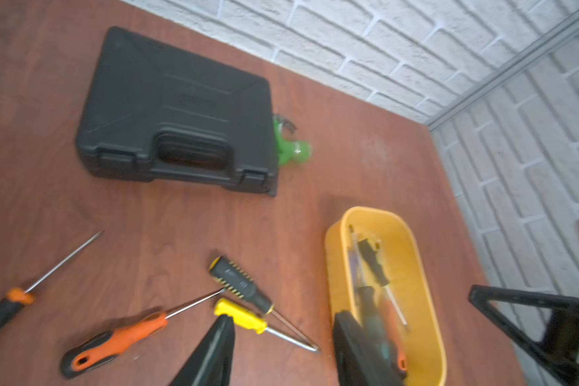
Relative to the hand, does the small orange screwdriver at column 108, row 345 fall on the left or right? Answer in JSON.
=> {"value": "left"}
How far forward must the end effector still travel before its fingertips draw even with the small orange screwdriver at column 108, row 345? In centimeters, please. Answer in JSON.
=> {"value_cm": 6.4}
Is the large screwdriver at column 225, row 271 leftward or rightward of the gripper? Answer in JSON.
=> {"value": "left"}
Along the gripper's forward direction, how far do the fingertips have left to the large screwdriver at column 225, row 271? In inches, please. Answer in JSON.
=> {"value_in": 5.6}
